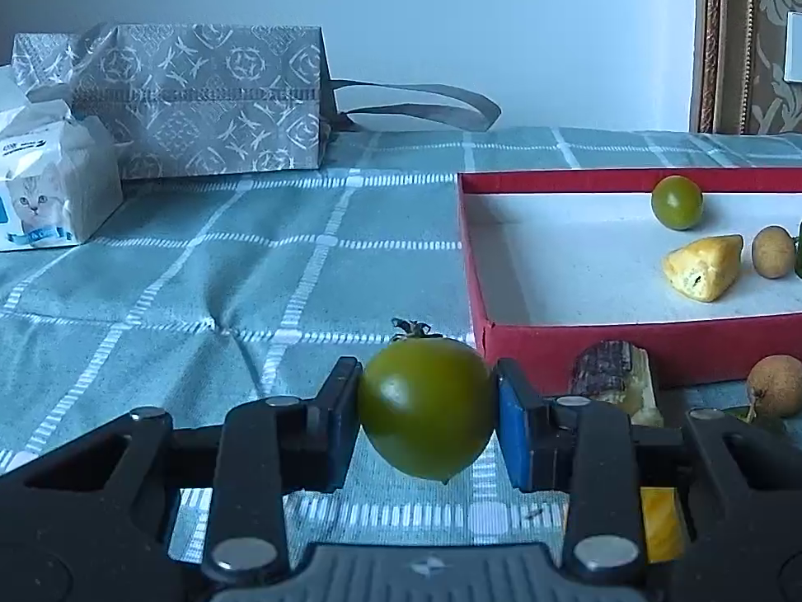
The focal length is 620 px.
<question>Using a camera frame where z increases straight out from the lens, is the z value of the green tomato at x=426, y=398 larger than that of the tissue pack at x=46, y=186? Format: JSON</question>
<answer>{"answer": "no"}</answer>
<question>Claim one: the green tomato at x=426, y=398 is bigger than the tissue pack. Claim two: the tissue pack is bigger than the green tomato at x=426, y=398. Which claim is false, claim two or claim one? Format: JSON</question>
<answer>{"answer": "claim one"}</answer>
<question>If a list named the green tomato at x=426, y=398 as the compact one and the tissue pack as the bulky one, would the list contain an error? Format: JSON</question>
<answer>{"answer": "no"}</answer>
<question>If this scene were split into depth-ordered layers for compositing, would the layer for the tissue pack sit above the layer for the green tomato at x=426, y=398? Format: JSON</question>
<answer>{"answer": "no"}</answer>
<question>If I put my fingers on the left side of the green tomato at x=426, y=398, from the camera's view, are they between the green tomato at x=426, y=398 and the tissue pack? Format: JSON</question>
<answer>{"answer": "yes"}</answer>
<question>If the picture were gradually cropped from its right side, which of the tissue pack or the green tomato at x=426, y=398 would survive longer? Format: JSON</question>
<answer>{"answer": "the tissue pack"}</answer>
